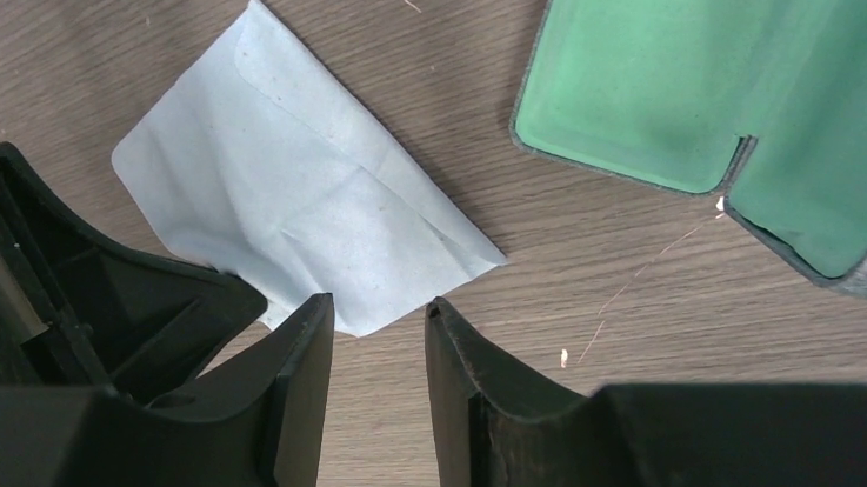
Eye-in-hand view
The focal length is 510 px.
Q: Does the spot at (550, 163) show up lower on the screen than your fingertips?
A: no
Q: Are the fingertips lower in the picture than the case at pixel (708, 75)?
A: yes
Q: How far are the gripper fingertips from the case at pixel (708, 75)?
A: approx 0.124 m
